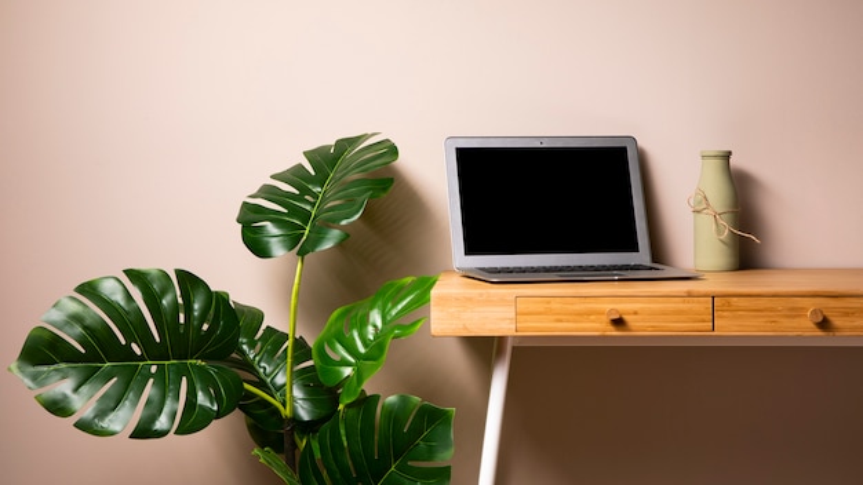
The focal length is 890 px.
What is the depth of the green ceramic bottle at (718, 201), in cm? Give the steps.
Opposite edges: (709, 150), (718, 271)
Actual size: about 25.2 cm
Apparent size = sqrt((718 - 709)^2 + (271 - 150)^2) = 121 px
Distance from the camera = focal length * actual size / apparent size = 890 * 25.2 / 121 = 185.4 cm
